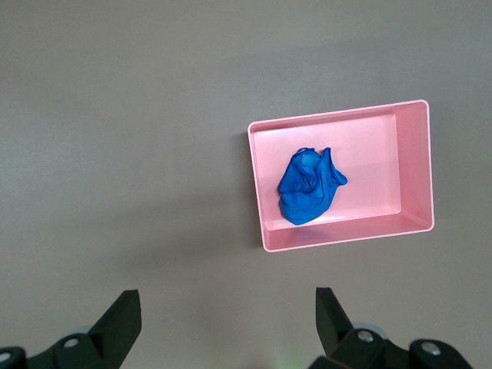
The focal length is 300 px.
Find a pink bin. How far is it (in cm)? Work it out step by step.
Pixel: (380, 144)
Endpoints: (256, 187), (430, 164)
Span in the image = √((430 − 256)² + (187 − 164)²) = 176 px
True span ≈ 33.4 cm
Depth = focal length × true span / span in the image = 300 × 33.4 / 176 = 56.9 cm
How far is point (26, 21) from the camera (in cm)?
58.9
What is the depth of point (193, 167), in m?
0.63
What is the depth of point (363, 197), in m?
0.64
